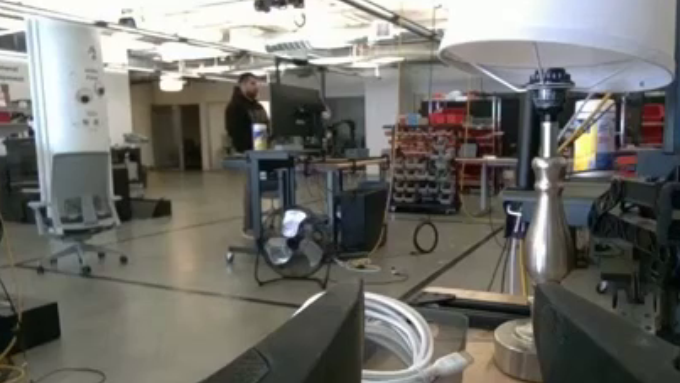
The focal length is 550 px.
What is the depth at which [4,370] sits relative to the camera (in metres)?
2.899

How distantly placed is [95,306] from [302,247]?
4.921 ft

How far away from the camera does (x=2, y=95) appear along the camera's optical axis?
586.2 cm

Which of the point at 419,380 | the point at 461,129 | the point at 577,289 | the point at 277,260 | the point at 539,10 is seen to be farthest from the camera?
the point at 461,129

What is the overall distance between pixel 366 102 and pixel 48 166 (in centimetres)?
315.1

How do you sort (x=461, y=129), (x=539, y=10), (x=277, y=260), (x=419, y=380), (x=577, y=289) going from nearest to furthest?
1. (x=419, y=380)
2. (x=539, y=10)
3. (x=577, y=289)
4. (x=277, y=260)
5. (x=461, y=129)

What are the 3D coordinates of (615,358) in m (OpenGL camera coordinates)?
(0.037, -0.022, -0.069)

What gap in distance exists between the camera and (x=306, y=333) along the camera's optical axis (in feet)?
0.269

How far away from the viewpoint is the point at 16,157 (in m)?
5.793

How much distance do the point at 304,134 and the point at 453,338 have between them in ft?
15.480

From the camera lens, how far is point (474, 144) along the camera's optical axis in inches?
206.74

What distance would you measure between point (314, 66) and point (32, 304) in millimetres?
3514

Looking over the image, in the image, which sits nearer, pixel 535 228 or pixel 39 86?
pixel 535 228

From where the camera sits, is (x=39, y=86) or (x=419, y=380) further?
(x=39, y=86)

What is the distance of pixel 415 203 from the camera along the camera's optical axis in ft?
17.734

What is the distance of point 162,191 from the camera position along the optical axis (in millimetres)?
6542

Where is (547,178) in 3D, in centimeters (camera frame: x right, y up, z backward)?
(25.4, 1.7, -64.6)

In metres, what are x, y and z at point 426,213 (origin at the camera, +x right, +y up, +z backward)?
(0.870, -0.221, -5.410)

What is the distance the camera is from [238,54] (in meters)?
6.151

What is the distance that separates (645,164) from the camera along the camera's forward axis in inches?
28.67

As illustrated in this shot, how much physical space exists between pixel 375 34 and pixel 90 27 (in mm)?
2813

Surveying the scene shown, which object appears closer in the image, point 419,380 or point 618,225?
point 419,380

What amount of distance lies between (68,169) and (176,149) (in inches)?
50.26
